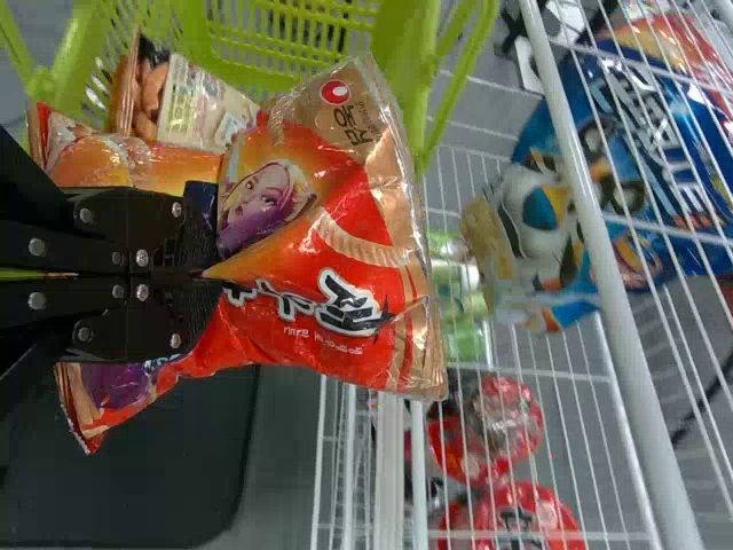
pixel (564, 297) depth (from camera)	18.0 inches.
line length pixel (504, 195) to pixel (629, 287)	6.8 inches.
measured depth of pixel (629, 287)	15.8 inches.
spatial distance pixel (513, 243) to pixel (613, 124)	5.9 inches.
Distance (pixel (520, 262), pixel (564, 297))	2.2 inches.
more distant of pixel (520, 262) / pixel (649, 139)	Pixel (520, 262).
